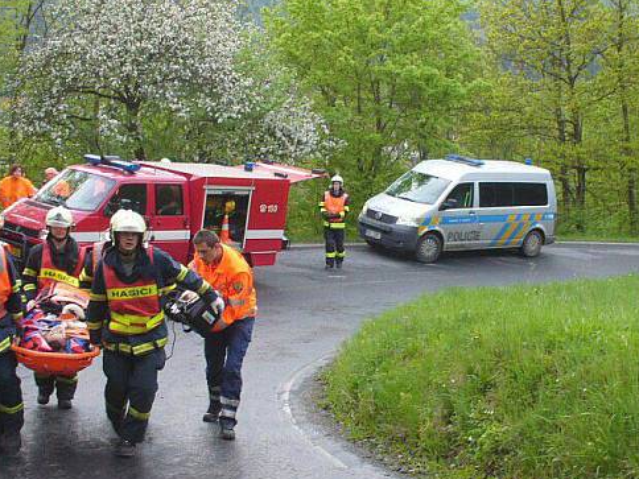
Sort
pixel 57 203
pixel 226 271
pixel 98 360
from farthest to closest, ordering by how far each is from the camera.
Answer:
pixel 57 203
pixel 98 360
pixel 226 271

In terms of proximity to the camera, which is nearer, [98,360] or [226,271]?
[226,271]

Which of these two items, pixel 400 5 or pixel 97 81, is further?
pixel 400 5

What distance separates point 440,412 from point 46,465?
3440mm

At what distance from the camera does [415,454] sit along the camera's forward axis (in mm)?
8655

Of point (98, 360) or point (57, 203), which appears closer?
point (98, 360)

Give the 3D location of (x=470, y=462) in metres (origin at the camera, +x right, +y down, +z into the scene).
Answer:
(1.29, 1.91, 8.13)

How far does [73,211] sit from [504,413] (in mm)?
10355

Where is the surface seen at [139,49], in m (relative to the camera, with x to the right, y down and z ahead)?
(-4.92, -5.22, 26.77)

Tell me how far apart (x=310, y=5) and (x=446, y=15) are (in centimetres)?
500

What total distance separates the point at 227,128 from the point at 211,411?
64.4 ft

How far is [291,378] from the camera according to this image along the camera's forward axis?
477 inches

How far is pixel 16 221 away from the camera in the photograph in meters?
16.7

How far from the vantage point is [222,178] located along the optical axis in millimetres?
17665

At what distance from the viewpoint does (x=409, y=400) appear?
925cm

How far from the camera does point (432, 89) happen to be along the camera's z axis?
32.6 m

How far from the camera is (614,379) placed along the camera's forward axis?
7539mm

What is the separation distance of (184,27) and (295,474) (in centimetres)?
2119

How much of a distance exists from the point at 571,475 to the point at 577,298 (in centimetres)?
581

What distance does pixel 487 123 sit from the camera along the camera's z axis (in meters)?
38.4

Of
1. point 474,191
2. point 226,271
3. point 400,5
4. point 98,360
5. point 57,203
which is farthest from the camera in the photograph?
point 400,5

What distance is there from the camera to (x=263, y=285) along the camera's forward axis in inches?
747

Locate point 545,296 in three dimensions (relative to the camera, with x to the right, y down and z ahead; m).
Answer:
(3.13, 0.79, 13.07)
